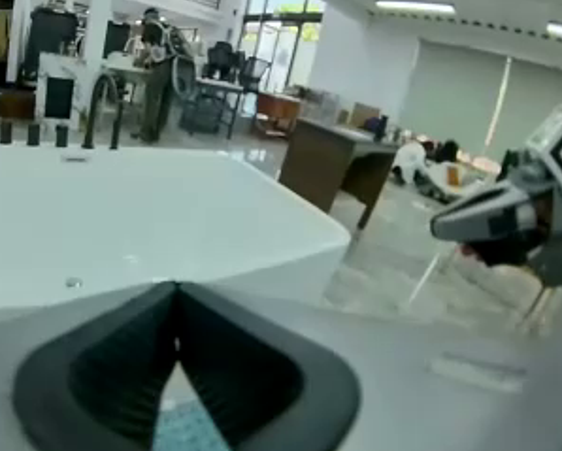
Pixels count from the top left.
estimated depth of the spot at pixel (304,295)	96.2 cm
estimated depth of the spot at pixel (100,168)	83.9 cm
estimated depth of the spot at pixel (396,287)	198.5 cm
